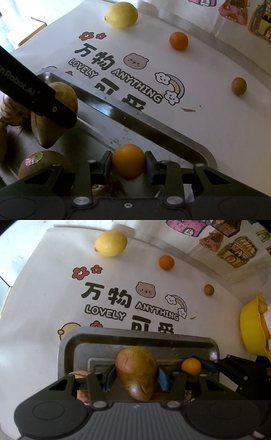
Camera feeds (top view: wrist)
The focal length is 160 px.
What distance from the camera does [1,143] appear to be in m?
0.149

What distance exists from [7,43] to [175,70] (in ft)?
7.039

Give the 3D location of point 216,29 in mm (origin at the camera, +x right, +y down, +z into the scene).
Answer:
(141, -142, 223)

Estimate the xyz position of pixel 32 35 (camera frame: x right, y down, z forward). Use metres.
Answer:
(-0.629, -0.471, 0.745)

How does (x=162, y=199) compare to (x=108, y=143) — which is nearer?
(x=162, y=199)

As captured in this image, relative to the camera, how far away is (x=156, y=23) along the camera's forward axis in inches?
11.71

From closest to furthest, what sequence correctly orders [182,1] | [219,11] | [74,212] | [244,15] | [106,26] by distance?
1. [74,212]
2. [244,15]
3. [219,11]
4. [182,1]
5. [106,26]

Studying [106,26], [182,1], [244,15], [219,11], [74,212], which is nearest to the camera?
[74,212]

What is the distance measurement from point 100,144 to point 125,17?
22.9cm

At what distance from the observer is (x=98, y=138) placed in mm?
185

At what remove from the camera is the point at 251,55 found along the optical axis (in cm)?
21.1

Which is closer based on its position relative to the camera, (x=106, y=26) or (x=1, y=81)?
(x=1, y=81)

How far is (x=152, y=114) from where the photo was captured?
0.663 feet

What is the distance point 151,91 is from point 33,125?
0.510ft

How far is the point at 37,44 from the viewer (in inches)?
11.12

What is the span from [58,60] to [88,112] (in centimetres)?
13.3

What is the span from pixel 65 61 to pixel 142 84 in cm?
14.1

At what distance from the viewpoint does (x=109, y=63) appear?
244 millimetres

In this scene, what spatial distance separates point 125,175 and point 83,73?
0.174 metres

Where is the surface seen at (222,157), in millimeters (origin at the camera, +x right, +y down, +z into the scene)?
(112, 59, 174)

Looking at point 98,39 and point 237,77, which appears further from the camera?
point 98,39

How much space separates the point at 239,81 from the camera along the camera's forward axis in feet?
0.671

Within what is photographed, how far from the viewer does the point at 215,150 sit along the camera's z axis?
17.9 centimetres
